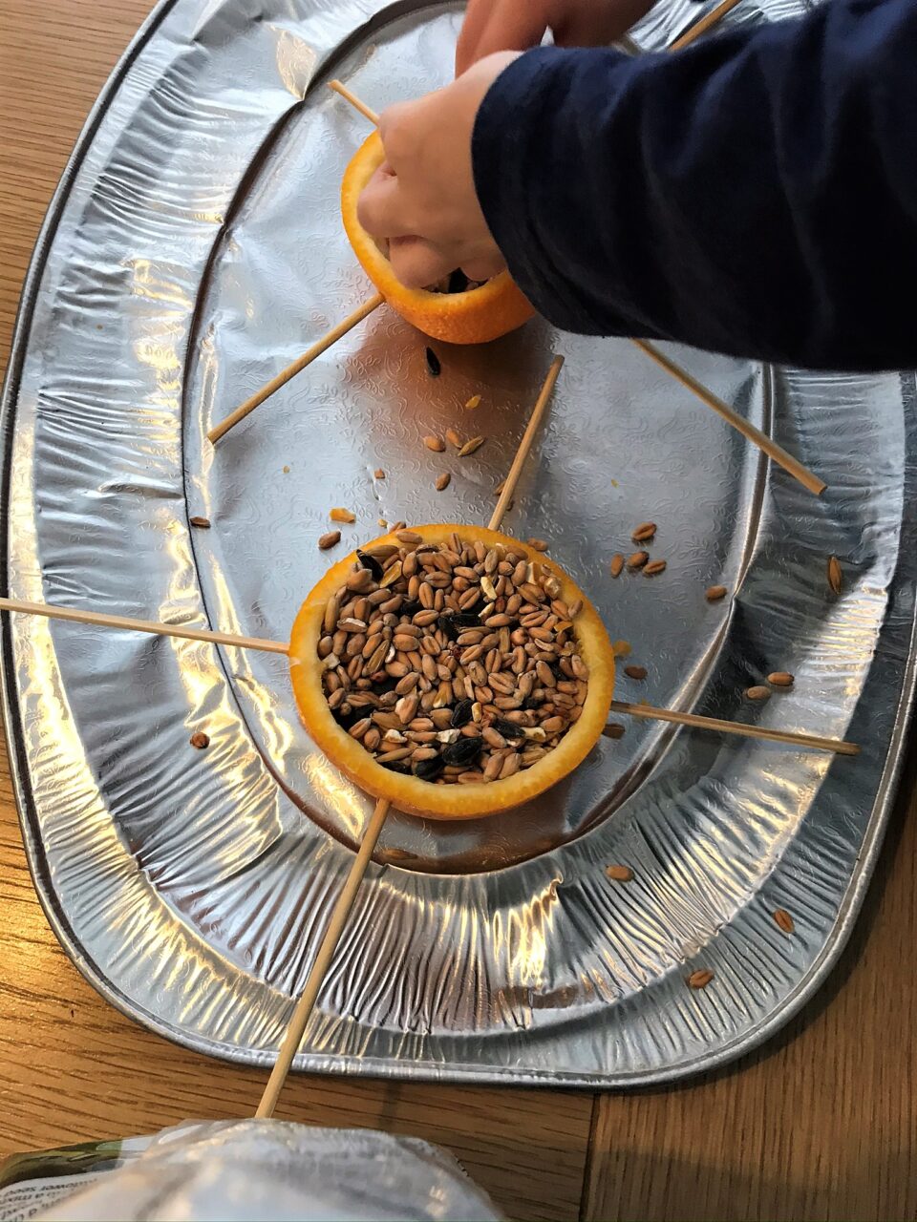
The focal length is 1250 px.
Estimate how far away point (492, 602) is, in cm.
32.8
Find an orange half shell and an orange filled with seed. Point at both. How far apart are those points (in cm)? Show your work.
Orange half shell: pixel (449, 793), depth: about 30.8 cm
Orange filled with seed: pixel (451, 670), depth: about 32.4 cm
Offset in the image plane: about 3.0 cm
Depth offset = 32.4 - 30.8 = 1.6 cm
Distance = sqrt(offset in the image plane^2 + depth offset^2) = sqrt(3.0^2 + 1.6^2) = 3.4 cm
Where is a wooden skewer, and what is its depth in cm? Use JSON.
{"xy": [376, 821], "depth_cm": 31.4}
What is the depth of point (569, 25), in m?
0.351
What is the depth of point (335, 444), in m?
0.384
